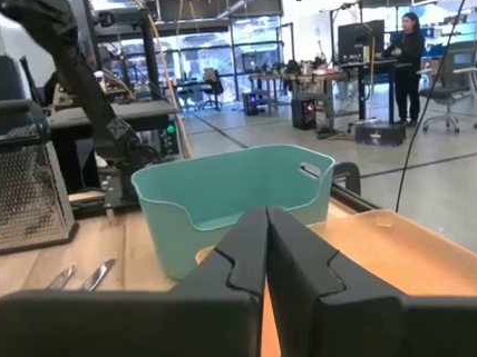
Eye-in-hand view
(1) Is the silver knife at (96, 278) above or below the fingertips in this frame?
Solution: below
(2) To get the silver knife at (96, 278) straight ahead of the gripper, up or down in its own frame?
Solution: down
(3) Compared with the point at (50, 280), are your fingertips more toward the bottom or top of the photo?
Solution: top
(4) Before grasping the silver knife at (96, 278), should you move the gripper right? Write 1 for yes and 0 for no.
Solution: 0
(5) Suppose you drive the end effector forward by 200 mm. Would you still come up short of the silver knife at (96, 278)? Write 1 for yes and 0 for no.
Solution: 1
